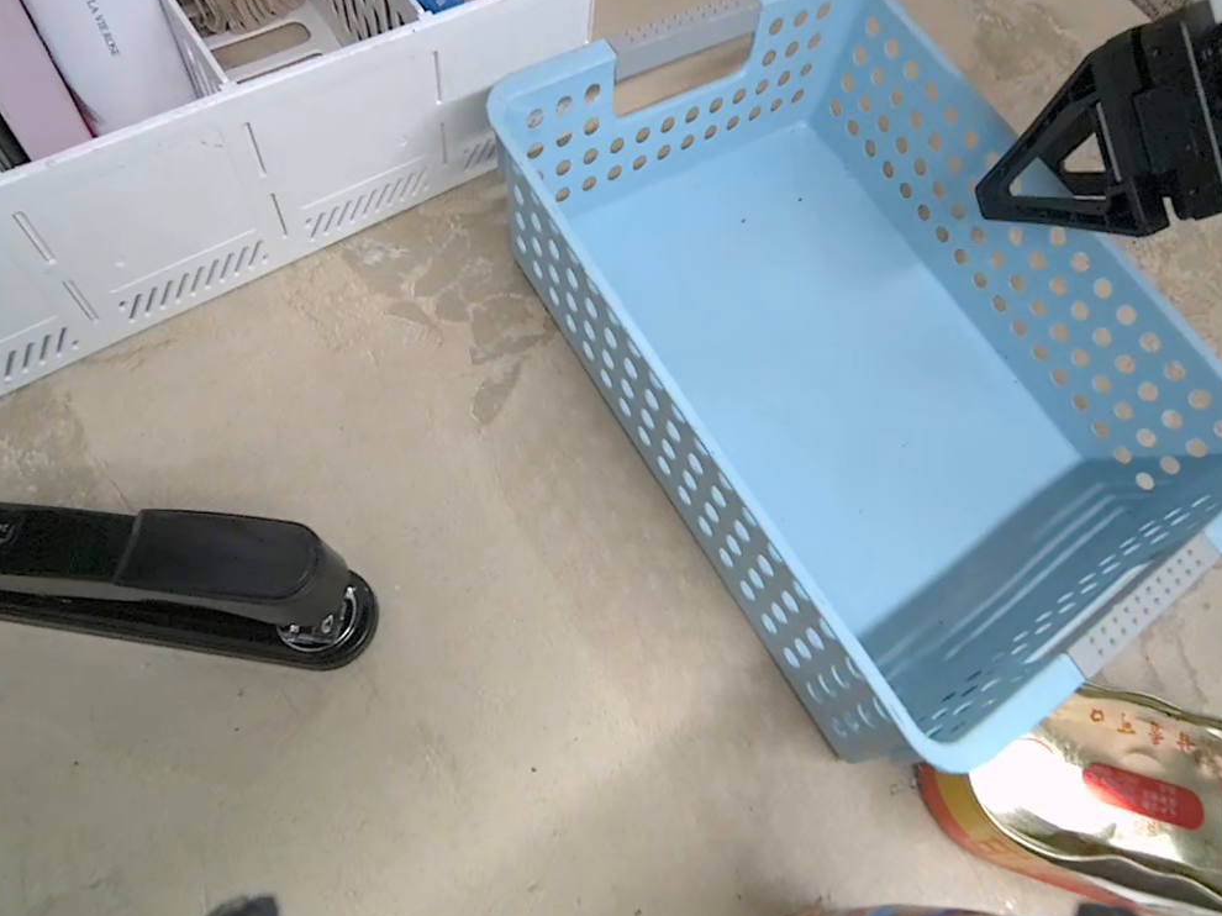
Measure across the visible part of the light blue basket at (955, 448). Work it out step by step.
Actual span ≈ 29.5 cm
Opposite edges: (590, 45), (1113, 653)
Span in the image = √((1113 - 590)² + (653 - 45)²) = 802 px
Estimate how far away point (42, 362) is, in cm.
32.8
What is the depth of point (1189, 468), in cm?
36.8
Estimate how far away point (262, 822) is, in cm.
28.9
